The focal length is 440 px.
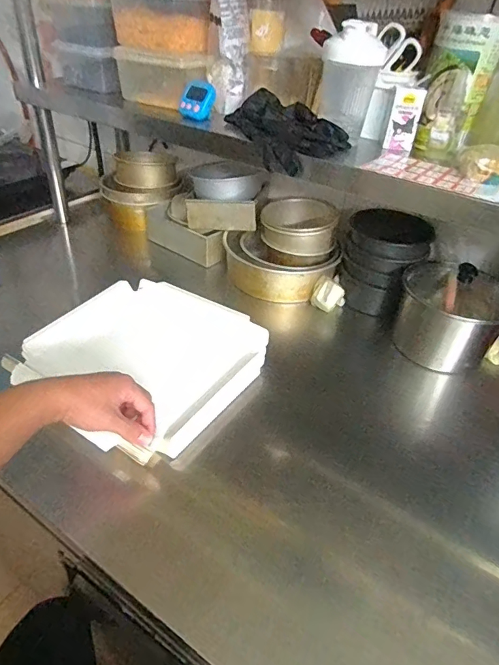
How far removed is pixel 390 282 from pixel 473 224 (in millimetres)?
174

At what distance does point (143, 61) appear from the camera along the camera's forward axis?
80.6 centimetres

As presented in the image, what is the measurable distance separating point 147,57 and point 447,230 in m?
0.643

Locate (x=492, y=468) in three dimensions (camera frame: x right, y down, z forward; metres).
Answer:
(0.446, 0.250, 0.799)

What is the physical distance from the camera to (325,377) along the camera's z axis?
0.915 meters

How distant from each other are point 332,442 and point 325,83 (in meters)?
0.646

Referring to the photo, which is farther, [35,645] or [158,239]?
[158,239]

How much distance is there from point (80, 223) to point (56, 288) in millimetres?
204

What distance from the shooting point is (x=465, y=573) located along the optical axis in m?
0.490

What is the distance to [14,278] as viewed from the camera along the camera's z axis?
1196 millimetres

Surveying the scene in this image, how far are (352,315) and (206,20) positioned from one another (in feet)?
1.967

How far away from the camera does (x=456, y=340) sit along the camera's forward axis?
0.757 metres

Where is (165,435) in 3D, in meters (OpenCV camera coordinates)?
(-0.114, 0.140, 0.592)

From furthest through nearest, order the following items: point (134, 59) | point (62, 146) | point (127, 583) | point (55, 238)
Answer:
1. point (62, 146)
2. point (55, 238)
3. point (134, 59)
4. point (127, 583)

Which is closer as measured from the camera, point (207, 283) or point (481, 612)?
point (481, 612)

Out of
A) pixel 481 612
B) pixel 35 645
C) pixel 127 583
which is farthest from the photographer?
pixel 35 645

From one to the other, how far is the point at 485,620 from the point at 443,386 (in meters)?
0.416

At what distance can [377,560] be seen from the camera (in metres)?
0.503

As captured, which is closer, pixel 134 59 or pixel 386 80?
pixel 386 80

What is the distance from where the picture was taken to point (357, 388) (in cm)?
87.4

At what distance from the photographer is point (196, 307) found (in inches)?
31.14

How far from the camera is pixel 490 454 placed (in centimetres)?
81.4

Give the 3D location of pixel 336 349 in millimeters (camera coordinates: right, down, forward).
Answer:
(181, 36, 909)
